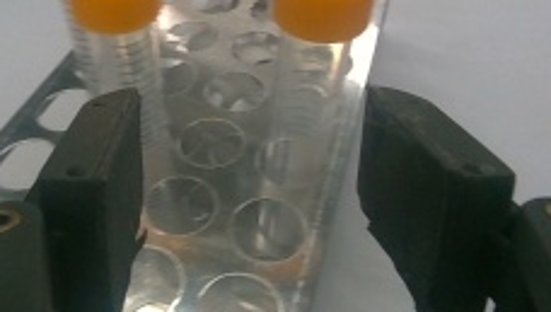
The estimated depth of point column 182, row 194 from the camera is 13.8 centimeters.
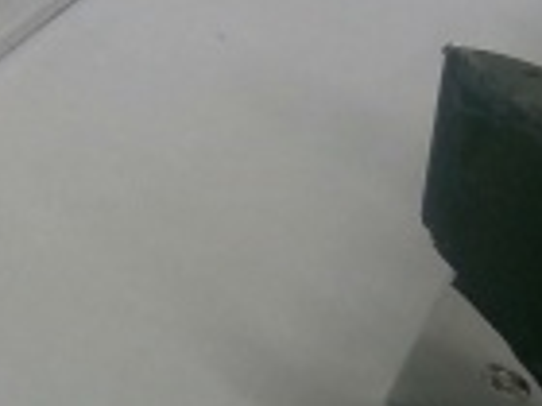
The estimated depth of point column 52, row 114 from the camera is 24.1 centimeters.
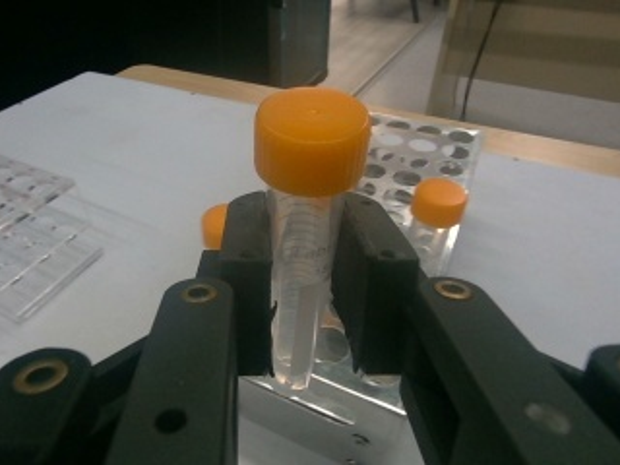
The estimated depth of point column 345, row 425 from the camera is 18.9 centimeters.
